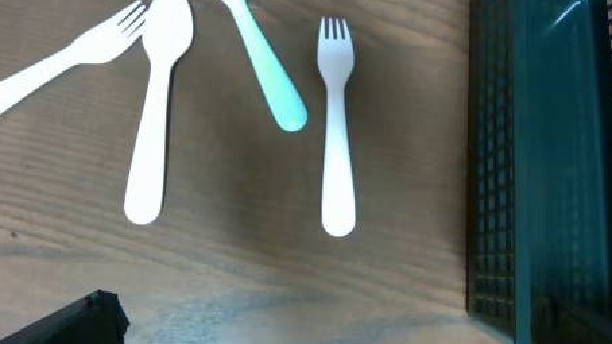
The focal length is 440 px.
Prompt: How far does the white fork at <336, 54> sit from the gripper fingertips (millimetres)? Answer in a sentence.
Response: The distance from the fingertips to the white fork at <336, 54> is 246 mm.

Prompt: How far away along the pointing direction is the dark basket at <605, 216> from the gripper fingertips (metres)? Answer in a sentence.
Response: Projected onto the approach axis, the distance from the fingertips to the dark basket at <605, 216> comes to 0.192 m.

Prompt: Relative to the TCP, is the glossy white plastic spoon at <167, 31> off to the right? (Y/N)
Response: N.

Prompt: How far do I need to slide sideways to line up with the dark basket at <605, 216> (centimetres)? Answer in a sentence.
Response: The arm's lateral step to align the jaws with the dark basket at <605, 216> is 20.3 cm right.

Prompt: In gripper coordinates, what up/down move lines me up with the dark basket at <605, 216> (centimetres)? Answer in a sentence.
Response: In the gripper's own frame, the vertical correction needed to align with the dark basket at <605, 216> is 9.9 cm down.

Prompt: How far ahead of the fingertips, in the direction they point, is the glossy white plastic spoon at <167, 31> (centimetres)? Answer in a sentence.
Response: Depth-wise, along the approach, the glossy white plastic spoon at <167, 31> lies in front of the fingers by 24.1 cm.

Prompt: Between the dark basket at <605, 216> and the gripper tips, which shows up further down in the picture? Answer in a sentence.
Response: In the picture, the gripper tips appear further down.

